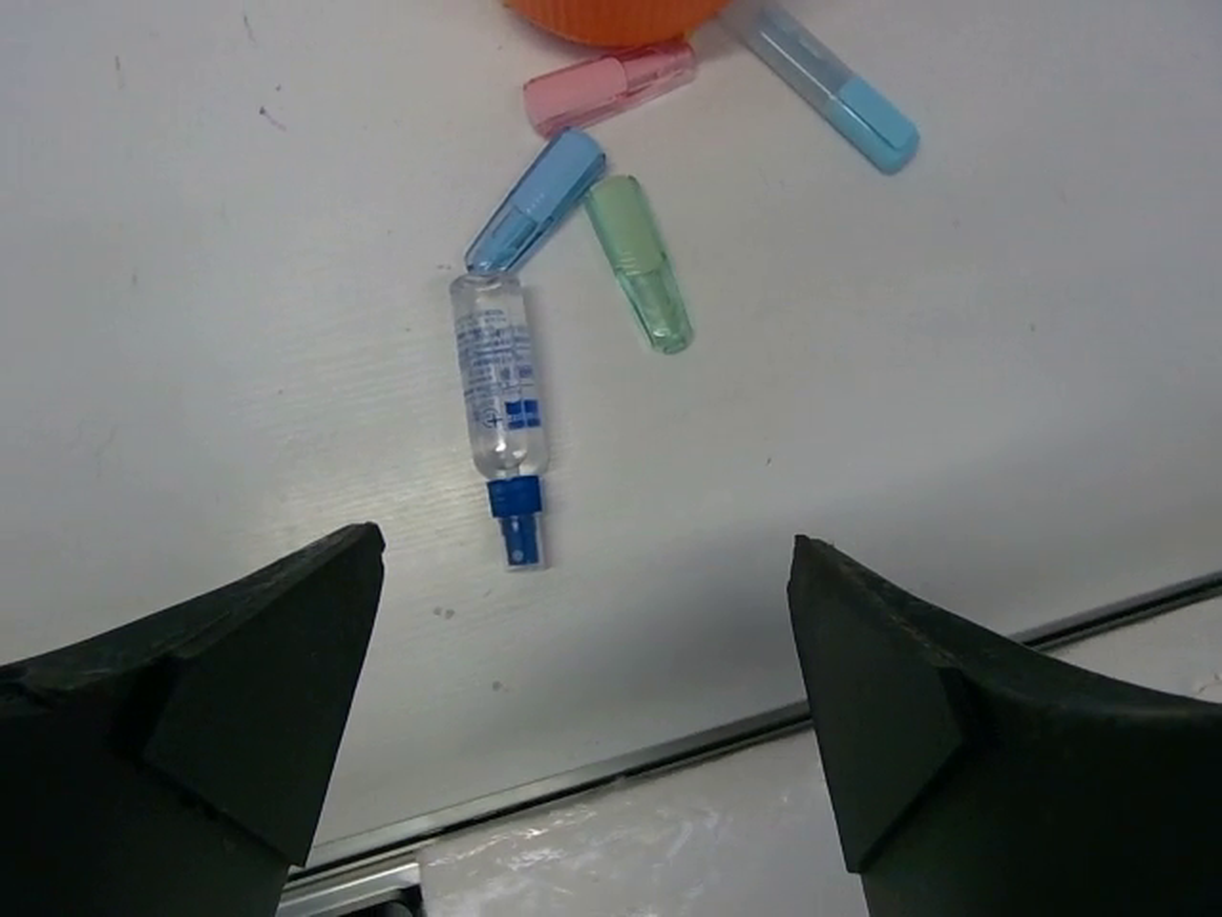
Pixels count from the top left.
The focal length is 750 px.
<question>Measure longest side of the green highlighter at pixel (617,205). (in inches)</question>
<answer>3.4</answer>
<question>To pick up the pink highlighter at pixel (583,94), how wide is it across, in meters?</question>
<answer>0.026</answer>
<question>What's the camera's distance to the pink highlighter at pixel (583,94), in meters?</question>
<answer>0.349</answer>
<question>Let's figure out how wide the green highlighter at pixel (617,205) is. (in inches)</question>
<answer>1.0</answer>
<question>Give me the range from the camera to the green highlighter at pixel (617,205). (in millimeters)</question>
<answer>344</answer>
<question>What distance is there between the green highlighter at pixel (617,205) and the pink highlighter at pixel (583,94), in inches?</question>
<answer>2.2</answer>
